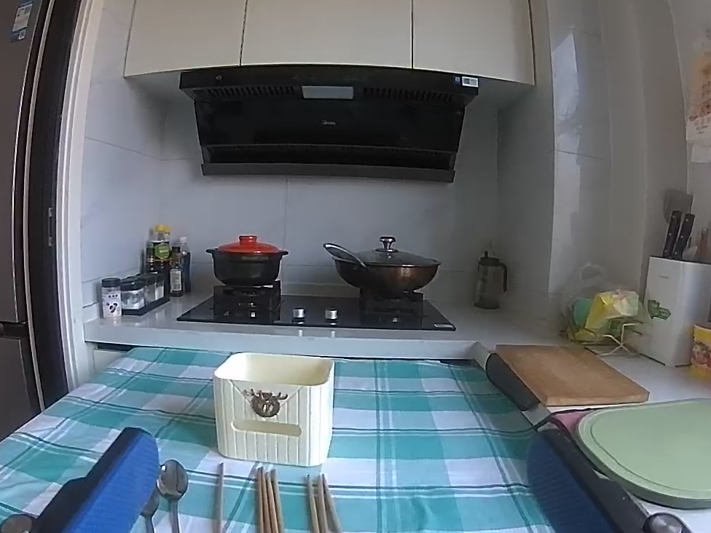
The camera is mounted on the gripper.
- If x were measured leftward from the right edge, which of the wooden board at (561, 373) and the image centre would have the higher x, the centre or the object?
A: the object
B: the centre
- B
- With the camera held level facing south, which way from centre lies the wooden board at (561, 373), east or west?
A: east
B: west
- B
